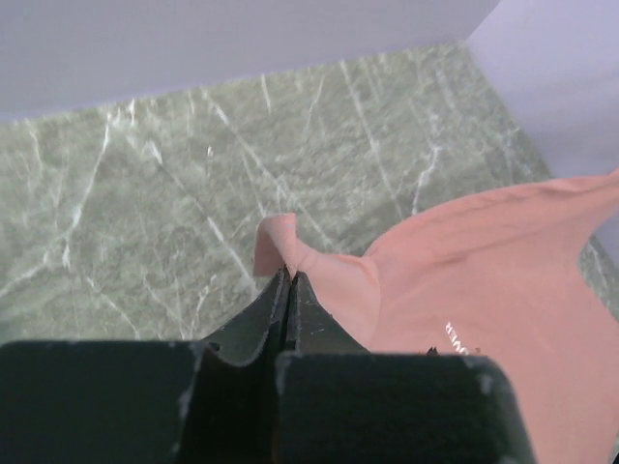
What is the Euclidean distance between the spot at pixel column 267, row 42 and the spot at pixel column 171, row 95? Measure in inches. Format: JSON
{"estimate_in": 5.4}
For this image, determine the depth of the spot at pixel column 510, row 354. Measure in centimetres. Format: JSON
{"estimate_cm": 50.5}
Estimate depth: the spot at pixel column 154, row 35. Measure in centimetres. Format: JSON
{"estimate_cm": 37.9}
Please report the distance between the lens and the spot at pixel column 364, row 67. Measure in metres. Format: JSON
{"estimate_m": 0.616}
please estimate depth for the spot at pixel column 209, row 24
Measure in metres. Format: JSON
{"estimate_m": 0.404}
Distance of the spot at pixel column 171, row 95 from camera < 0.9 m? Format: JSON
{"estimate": true}
